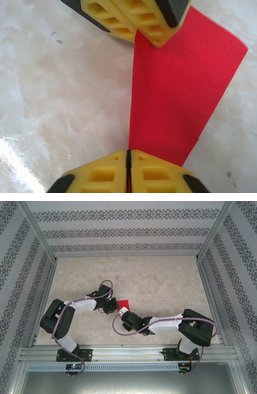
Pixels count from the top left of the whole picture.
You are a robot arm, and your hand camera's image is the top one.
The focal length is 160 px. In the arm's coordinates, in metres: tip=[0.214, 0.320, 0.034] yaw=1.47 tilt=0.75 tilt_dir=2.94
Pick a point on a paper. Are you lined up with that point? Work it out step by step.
Paper: at (181, 92)
Where the gripper would land, going straight down: (126, 155)
Error right in the picture ≈ 0.045 m
Error up in the picture ≈ 0.049 m
Picture right, in the arm's axes = (cos(yaw), sin(yaw)) = (cos(1.47), sin(1.47)) = (0.101, 0.995)
Picture up, in the arm's axes = (-sin(yaw), cos(yaw)) = (-0.995, 0.101)
Move = error right * picture right + error up * picture up = 0.045 * (0.101, 0.995) + 0.049 * (-0.995, 0.101) = (-0.044, 0.050) m
New position = tip + move = (0.214, 0.320) + (-0.044, 0.050) = (0.170, 0.370) m
Length of the move = sqrt((-0.044)^2 + 0.050^2) = 0.067 m
Lined up (within 0.02 m)? 0.067 >= 0.02, so no
